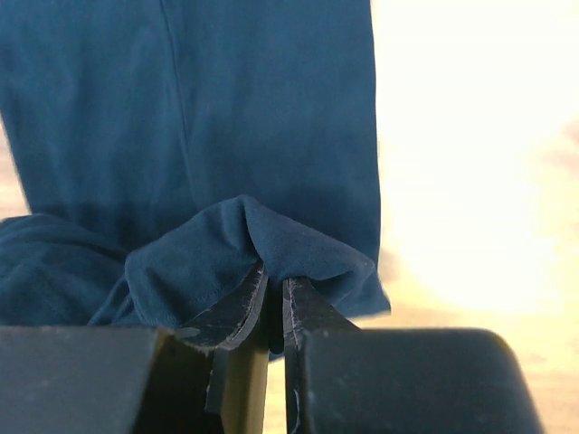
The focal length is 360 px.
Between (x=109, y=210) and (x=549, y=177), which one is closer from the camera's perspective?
(x=549, y=177)

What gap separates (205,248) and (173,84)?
11.5cm

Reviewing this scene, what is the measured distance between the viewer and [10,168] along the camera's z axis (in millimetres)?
246

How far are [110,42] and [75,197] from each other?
0.332 feet

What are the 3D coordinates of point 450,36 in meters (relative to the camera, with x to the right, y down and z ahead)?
(0.086, -0.099, 0.191)

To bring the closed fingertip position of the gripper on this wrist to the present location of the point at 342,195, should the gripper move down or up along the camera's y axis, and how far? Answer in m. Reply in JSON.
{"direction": "up", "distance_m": 0.033}

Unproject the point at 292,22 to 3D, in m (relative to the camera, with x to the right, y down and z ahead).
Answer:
(0.001, -0.106, 0.191)

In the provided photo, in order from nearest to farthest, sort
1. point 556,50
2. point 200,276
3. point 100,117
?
point 200,276 → point 556,50 → point 100,117

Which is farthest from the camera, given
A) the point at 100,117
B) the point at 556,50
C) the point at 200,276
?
the point at 100,117

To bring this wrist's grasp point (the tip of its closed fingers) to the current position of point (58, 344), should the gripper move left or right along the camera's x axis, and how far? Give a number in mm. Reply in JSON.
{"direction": "left", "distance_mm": 17}

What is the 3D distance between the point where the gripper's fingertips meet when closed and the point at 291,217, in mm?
67

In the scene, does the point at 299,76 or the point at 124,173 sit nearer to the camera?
the point at 299,76

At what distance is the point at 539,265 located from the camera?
21.5 cm

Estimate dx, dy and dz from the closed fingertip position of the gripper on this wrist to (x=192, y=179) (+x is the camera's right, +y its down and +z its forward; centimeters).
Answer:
(-5.6, -4.4, 7.1)

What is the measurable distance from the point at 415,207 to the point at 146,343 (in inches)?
7.92

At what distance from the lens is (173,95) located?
0.209 meters

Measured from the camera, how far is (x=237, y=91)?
205mm

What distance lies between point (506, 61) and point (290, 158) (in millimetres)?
128

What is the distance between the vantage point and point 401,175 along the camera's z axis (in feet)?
0.698

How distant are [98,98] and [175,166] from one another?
64 millimetres

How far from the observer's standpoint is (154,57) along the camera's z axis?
8.09 inches

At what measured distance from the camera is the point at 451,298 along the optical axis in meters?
0.227

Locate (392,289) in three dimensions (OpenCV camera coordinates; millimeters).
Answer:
(65, 45, 231)

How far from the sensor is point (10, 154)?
0.241 m

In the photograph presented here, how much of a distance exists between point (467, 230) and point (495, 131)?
0.059 metres

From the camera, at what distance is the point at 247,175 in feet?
0.702
